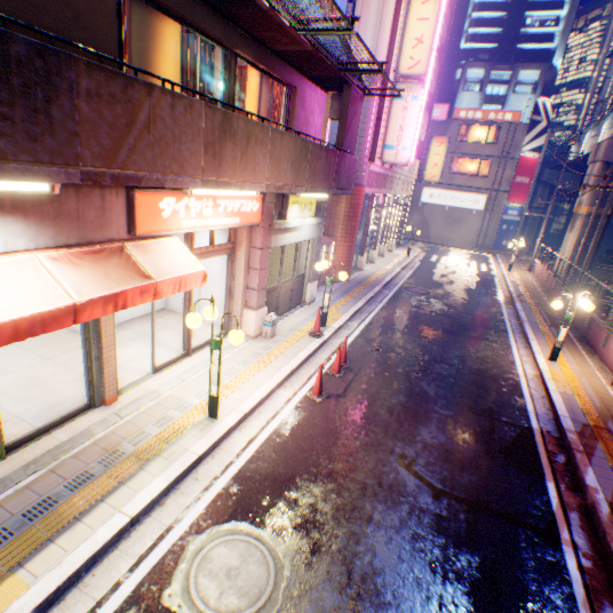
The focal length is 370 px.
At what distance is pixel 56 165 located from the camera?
12.2 feet

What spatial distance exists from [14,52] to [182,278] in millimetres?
3604

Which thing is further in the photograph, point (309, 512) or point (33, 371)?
point (33, 371)

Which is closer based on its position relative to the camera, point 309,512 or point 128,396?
point 309,512

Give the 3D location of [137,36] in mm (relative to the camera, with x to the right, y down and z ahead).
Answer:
(-2886, -4630, 6281)

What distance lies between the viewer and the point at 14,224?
4.48 m

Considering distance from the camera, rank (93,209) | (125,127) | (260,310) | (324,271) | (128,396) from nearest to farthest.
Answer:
(125,127) < (93,209) < (128,396) < (260,310) < (324,271)

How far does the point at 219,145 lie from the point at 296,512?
586 cm

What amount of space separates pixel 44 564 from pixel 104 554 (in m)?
0.63

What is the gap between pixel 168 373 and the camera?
27.4ft

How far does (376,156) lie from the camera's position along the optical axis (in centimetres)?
1657

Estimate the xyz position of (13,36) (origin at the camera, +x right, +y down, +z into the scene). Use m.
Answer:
(-2.52, -2.32, 3.15)

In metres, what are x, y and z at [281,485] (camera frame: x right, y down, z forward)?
(-0.40, 2.94, 6.00)

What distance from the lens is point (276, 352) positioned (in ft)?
32.7

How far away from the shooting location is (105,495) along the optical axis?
5168 millimetres

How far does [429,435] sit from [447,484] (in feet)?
4.40

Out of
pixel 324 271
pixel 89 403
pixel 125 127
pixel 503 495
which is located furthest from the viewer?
pixel 324 271

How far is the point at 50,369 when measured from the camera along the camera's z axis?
7904mm

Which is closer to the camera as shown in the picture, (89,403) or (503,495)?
(503,495)

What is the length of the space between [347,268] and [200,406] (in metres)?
12.0

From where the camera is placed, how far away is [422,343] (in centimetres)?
1245

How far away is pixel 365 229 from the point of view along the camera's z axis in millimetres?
20138

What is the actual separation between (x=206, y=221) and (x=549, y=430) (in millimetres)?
9023
